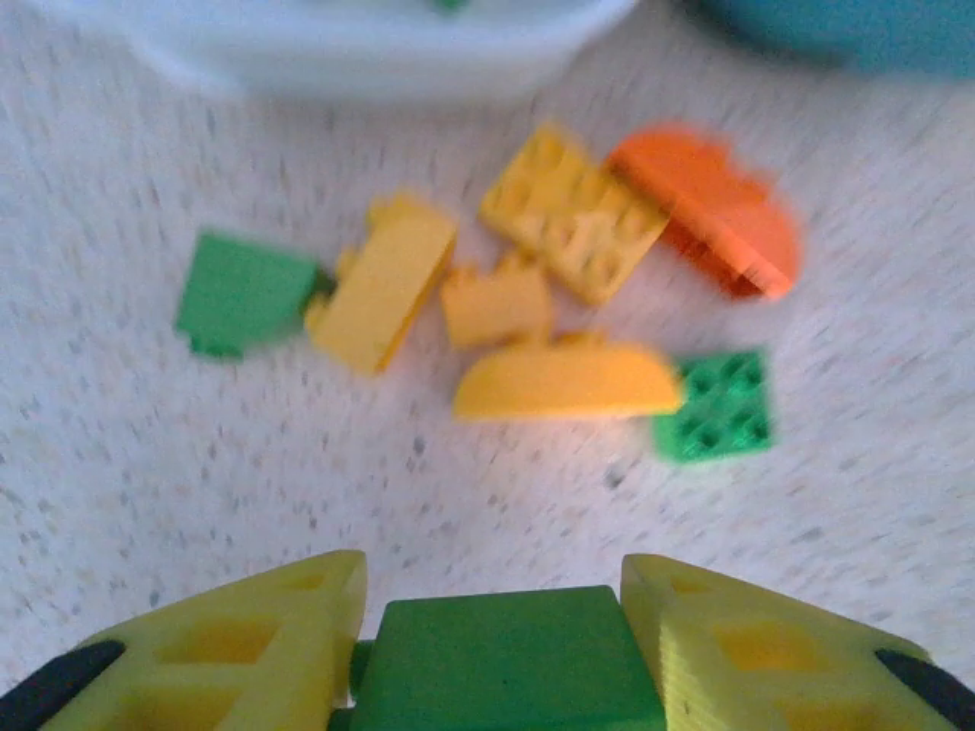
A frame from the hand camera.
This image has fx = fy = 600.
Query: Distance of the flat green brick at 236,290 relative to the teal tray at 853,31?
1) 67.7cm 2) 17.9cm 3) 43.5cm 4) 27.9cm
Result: 2)
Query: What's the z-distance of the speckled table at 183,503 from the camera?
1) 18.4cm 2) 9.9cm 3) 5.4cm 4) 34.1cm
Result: 1)
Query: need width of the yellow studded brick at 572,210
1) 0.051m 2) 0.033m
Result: 2)
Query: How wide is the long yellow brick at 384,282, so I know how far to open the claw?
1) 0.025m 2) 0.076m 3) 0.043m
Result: 1)
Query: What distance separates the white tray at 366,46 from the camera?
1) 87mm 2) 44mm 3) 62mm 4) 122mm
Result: 4)
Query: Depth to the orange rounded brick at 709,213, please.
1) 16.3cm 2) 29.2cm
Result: 1)
